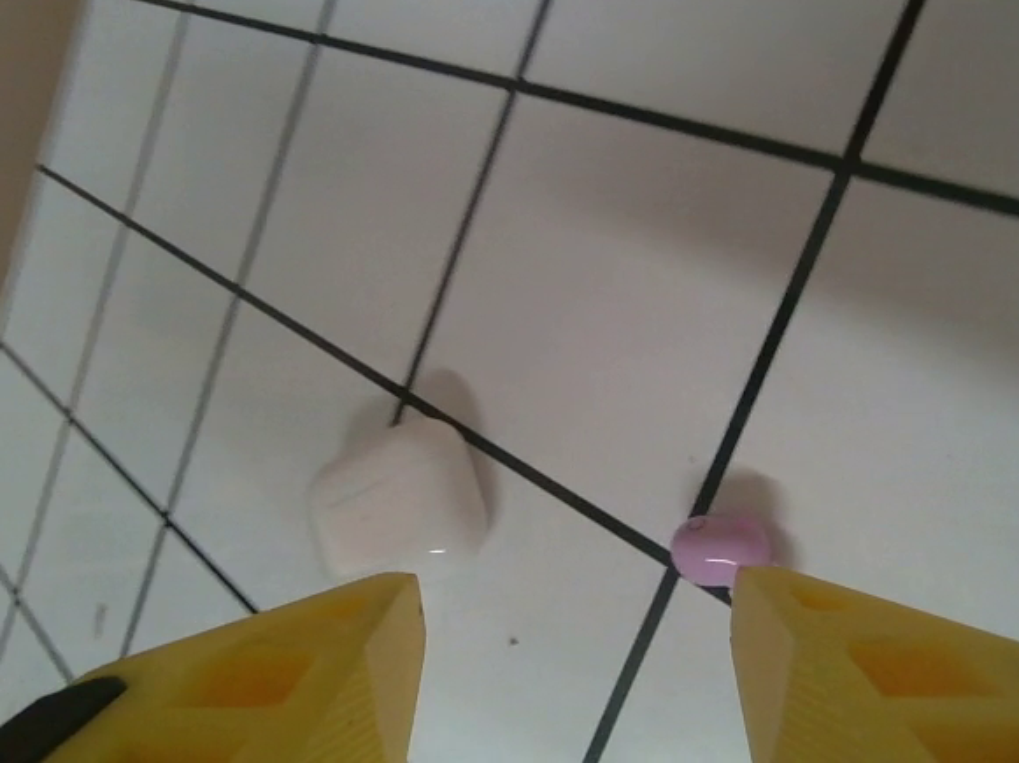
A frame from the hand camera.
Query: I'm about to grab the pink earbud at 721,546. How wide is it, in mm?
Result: Approx. 22 millimeters
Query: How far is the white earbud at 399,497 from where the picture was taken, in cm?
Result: Approx. 19.0 centimeters
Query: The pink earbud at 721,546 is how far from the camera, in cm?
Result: Approx. 14.9 centimeters
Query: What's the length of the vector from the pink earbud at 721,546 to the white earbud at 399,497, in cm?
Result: Approx. 8.9 centimeters
